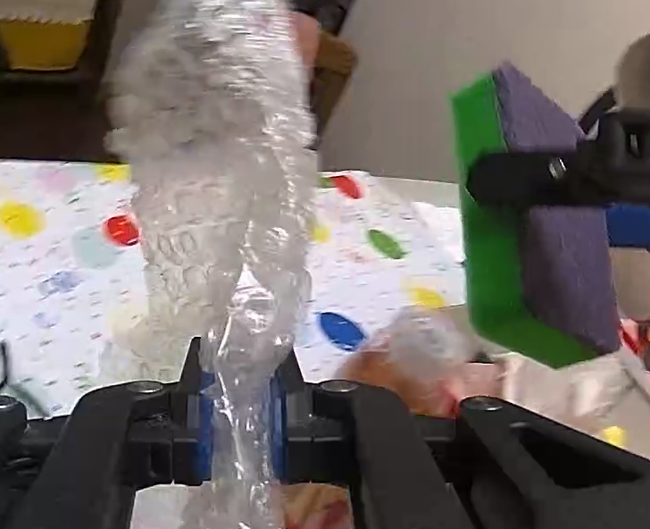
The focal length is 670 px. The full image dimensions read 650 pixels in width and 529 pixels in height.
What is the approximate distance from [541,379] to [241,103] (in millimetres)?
393

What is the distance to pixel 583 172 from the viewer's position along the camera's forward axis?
6.36 inches

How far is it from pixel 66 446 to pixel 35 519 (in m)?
0.017

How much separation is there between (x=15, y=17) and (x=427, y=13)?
1172mm

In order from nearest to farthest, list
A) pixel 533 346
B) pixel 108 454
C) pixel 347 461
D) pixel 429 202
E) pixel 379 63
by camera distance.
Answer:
pixel 108 454 < pixel 347 461 < pixel 533 346 < pixel 429 202 < pixel 379 63

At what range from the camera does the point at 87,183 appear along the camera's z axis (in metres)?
0.597

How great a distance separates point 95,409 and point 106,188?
0.549 meters

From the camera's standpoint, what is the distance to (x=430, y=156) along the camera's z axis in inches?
45.40

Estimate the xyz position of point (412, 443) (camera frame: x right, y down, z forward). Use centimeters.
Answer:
(1.2, 2.4, 8.6)

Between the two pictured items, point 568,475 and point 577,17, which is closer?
point 568,475

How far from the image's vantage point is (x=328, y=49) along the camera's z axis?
1200 millimetres

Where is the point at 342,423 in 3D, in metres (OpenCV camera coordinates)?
(0.003, 0.024, 0.101)

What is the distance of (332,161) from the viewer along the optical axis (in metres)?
1.334

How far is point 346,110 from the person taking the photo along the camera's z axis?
1.292 metres

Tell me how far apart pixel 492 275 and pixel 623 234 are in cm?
8.3

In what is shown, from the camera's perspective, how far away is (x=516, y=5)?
3.225 ft

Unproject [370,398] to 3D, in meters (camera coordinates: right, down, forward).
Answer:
(0.007, 0.021, 0.102)

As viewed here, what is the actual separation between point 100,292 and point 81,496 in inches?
18.13

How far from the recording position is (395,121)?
1.202m

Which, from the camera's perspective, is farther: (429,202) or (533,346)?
(429,202)

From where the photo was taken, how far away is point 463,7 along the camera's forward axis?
3.467ft

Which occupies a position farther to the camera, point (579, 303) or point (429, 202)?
point (429, 202)

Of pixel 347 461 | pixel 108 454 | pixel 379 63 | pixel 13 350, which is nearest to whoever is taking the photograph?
pixel 108 454
